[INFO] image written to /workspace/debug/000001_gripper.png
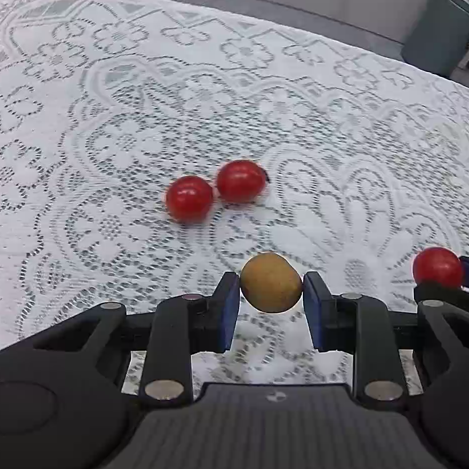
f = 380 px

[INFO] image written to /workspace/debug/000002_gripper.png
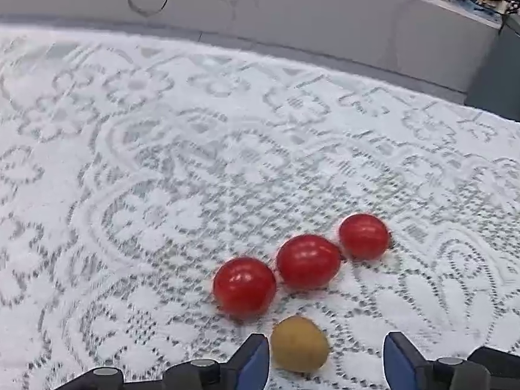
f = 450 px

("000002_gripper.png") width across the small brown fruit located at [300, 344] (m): 0.03
